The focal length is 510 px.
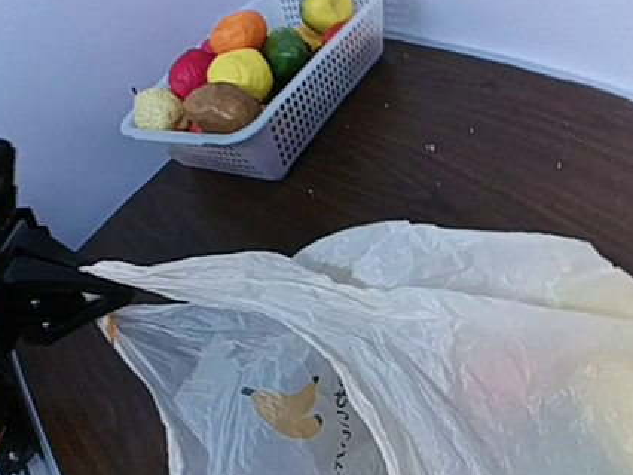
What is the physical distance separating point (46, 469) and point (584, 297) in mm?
533

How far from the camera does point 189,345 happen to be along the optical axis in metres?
0.300

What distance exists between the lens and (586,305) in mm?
263

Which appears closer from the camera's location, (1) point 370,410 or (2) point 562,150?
(1) point 370,410

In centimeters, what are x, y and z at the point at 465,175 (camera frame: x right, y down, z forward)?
(14.8, -6.3, 48.6)

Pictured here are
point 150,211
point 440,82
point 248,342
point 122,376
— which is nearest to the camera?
point 248,342

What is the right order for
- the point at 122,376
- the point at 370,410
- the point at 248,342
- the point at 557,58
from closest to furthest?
the point at 370,410 → the point at 248,342 → the point at 122,376 → the point at 557,58

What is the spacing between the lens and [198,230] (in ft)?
1.951

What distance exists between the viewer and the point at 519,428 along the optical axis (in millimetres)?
241

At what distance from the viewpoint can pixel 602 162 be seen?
0.431 m

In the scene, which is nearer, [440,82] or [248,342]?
[248,342]

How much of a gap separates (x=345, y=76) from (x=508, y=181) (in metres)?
0.264

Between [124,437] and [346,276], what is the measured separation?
1.007ft

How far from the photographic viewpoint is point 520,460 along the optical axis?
0.233 metres

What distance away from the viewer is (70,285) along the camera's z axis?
0.282 meters

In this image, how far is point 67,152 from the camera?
674 mm

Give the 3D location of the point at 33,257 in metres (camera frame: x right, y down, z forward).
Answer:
(-0.180, 0.010, 0.286)

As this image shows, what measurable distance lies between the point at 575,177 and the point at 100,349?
53.6cm

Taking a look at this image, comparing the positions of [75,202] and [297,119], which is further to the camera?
[75,202]

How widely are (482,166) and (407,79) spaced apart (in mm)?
205

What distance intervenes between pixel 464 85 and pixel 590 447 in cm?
46.6

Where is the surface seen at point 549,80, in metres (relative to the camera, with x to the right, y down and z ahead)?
(0.270, -0.189, 0.533)

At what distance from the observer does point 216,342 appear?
303 mm
